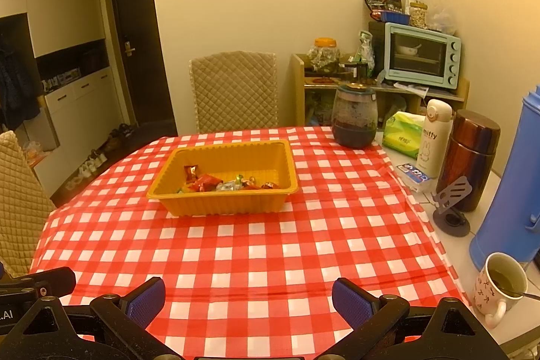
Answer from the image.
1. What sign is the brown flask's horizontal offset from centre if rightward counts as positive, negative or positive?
positive
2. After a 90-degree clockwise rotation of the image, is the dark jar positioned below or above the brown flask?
above
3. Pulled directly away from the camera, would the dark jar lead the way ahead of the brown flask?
yes
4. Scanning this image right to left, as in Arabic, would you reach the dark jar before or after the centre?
before
